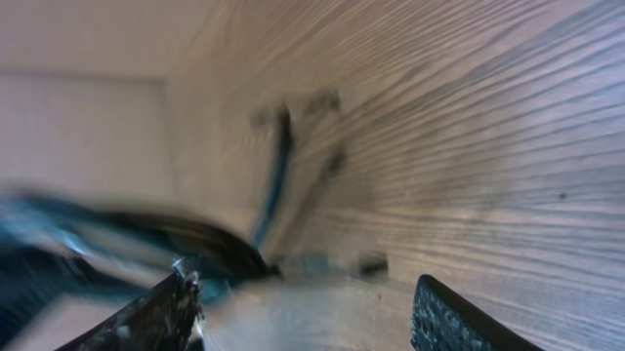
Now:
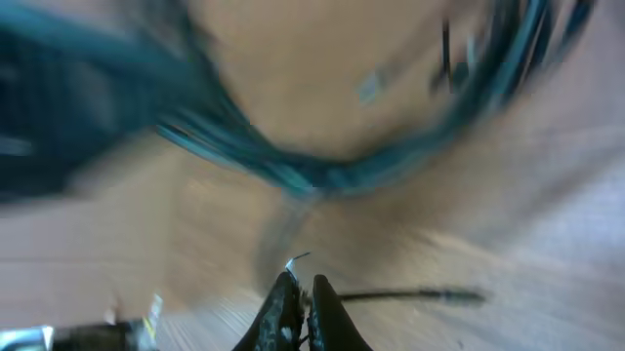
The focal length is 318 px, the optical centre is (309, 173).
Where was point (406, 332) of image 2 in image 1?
[346, 298]
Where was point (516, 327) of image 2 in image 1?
[407, 273]
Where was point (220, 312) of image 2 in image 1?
[235, 317]
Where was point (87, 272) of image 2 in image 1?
hidden
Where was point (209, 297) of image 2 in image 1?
[226, 307]
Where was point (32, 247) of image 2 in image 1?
[73, 310]
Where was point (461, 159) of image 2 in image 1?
[340, 140]
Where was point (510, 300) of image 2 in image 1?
[398, 252]
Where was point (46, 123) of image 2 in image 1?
moved
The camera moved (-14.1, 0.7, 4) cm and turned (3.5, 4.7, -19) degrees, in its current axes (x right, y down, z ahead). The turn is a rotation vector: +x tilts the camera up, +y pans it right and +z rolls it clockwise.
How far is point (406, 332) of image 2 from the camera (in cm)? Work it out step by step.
In image 1: (346, 298)
Lens distortion: small
With the camera's turn undone = (346, 298) rotated by (-3.5, -4.7, 19) degrees = (274, 322)
Disparity in x = 274 - 406 = -132 px
Pixels from centre = 274 - 309 = -35 px
Depth = (focal length · move right - pixels from centre · move ahead) / disparity = (318 · (-14.1) - (-35) · 4) / (-132) = (-4483.8 - (-140)) / (-132) = -4343.8 / (-132) = 32.9 cm
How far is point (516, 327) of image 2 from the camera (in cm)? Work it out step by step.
In image 1: (407, 273)
Lens distortion: small
With the camera's turn undone = (407, 273) rotated by (-3.5, -4.7, 19) degrees = (341, 315)
Disparity in x = 341 - 516 = -175 px
Pixels from centre = 341 - 309 = 32 px
Depth = (focal length · move right - pixels from centre · move ahead) / disparity = (318 · (-14.1) - 32 · 4) / (-175) = (-4483.8 - 128) / (-175) = -4611.8 / (-175) = 26.4 cm
